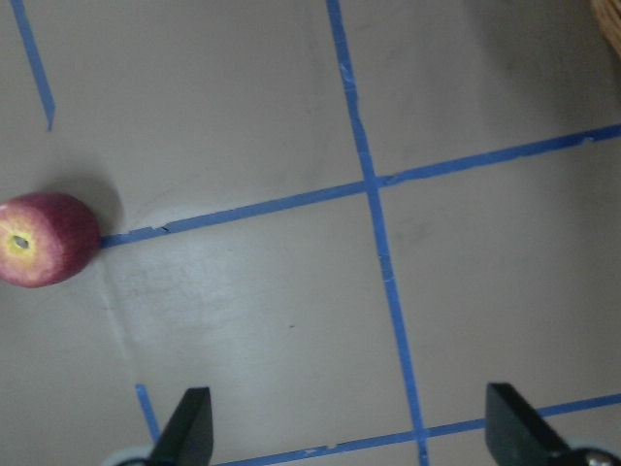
how much left or right till im lined up with the wicker basket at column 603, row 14
A) left 171 millimetres
B) right 171 millimetres
=> B
Should you shift left or right to be lined up with the apple?
A) right
B) left
=> B
Teleop question: on the wrist feed, do I drive up or down to aim at the apple?
A) up
B) down
=> A
vertical gripper-frame offset to the wicker basket?
A) up 184 millimetres
B) down 184 millimetres
=> A
